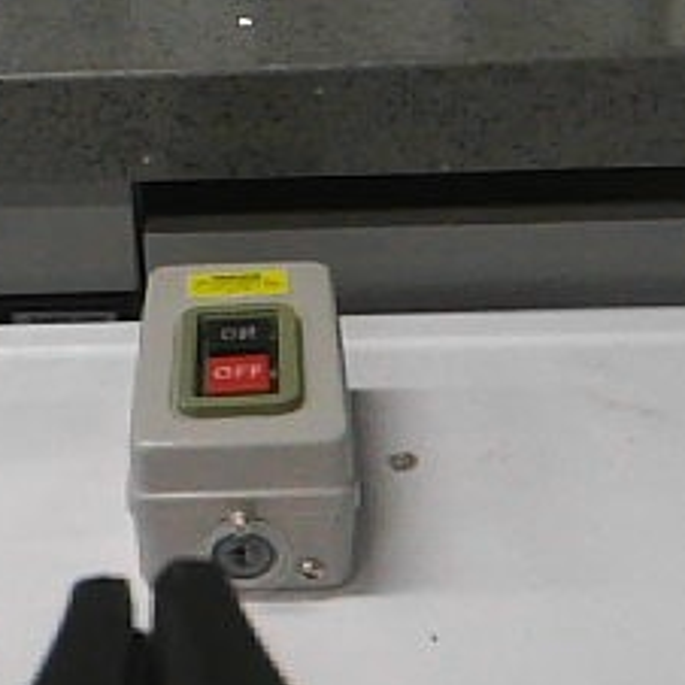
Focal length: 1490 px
[INFO] the grey switch box grasp width: 5.7 cm.
[INFO] camera-to-grey switch box distance: 38.0 cm.
